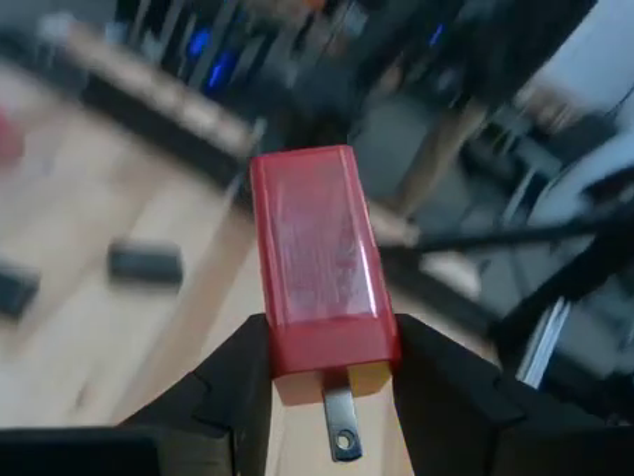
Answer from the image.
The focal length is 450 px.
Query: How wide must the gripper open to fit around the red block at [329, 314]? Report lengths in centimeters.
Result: Looks like 2.6 centimeters.
